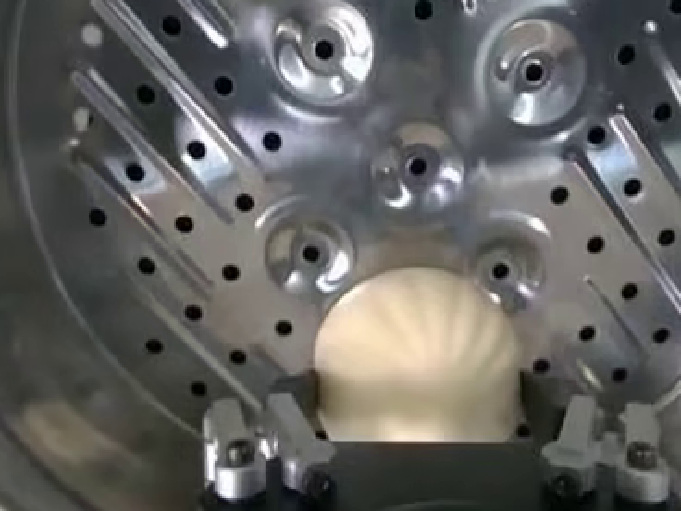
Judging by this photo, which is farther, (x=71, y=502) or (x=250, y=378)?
(x=250, y=378)

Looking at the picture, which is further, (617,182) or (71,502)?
(617,182)

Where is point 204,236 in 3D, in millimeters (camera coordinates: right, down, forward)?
(-50, -7, 232)

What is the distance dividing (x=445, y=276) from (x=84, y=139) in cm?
13.6

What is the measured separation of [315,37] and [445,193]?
7.0cm

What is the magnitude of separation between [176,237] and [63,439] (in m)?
0.077

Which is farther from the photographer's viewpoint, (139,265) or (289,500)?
(139,265)

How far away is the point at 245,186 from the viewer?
22.4cm

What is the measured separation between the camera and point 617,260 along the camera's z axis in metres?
0.222

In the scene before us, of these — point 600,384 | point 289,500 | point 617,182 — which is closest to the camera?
point 289,500

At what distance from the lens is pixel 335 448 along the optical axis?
0.164 meters

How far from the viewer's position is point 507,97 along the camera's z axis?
0.675 ft

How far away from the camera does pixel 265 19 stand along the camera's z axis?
0.203m

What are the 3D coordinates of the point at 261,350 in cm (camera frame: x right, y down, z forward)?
(-3.0, 3.7, 24.6)

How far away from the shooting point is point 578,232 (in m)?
0.220

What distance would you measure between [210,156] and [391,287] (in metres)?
0.084

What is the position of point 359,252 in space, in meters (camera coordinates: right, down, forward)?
(0.008, -0.001, 0.230)

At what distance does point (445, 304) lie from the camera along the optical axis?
0.235 meters

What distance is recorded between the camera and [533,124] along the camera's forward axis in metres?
0.208

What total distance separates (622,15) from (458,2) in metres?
0.055

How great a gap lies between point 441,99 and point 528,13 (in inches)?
1.55

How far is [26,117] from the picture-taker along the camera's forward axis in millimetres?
213

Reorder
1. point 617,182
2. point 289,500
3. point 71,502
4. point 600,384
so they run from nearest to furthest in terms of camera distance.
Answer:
point 289,500 → point 71,502 → point 617,182 → point 600,384
